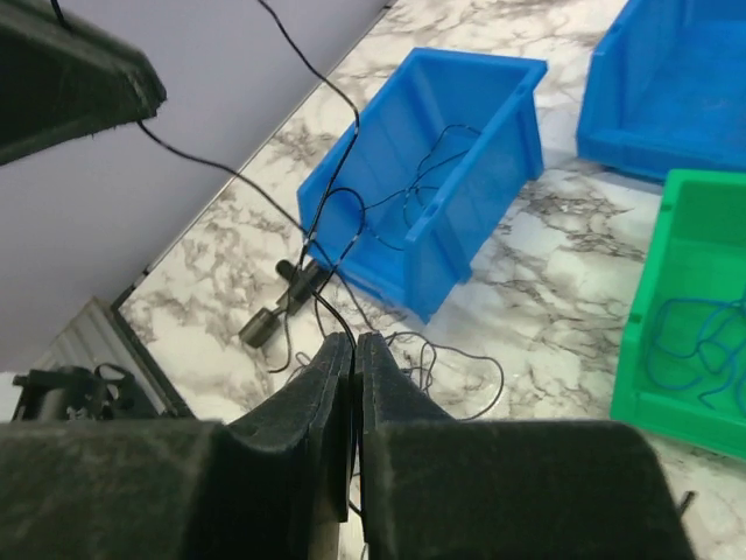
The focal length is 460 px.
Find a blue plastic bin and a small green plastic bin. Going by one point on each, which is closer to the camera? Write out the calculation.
Blue plastic bin: pixel (664, 104), depth ≈ 44.9 cm
Small green plastic bin: pixel (690, 228), depth ≈ 36.0 cm
Compare the depths: 36.0 < 44.9
Closer to the camera: small green plastic bin
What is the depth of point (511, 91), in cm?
43.1
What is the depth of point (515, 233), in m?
0.45
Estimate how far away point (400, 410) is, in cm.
8.2
